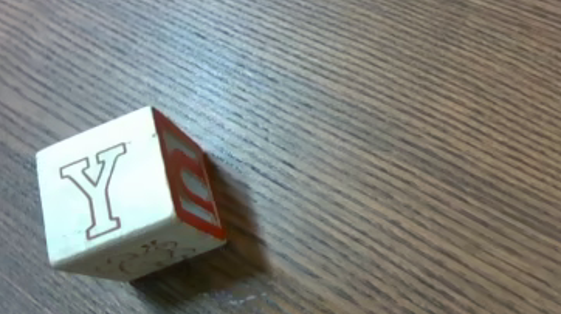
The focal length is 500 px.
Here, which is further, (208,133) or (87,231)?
(208,133)

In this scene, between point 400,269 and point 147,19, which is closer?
point 400,269

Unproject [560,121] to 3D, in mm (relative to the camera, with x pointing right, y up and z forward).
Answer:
(72, 9, 123)

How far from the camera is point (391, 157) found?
132mm

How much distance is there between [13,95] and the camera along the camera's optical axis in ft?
0.58

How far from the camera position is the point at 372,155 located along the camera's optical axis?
13.3 cm

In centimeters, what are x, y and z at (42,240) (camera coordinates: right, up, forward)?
(-6.8, -2.4, 15.3)

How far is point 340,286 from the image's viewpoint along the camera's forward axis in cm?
12.4

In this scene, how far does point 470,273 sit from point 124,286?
0.09 m

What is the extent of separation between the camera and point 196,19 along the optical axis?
16.6 centimetres

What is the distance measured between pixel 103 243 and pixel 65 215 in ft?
0.04

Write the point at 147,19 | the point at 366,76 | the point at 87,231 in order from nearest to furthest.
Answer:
the point at 87,231
the point at 366,76
the point at 147,19

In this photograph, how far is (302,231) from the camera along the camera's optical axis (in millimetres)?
132

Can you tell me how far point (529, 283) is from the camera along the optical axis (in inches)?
4.38

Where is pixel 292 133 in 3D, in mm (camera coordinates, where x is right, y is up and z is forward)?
(4, 6, 142)

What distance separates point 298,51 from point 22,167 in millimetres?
92

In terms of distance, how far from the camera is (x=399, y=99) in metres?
0.14

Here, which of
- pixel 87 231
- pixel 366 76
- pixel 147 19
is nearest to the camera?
pixel 87 231

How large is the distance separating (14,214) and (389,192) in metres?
0.11

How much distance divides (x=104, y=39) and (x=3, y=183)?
5.5 cm

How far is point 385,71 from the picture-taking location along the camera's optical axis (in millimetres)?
141

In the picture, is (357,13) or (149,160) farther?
(357,13)
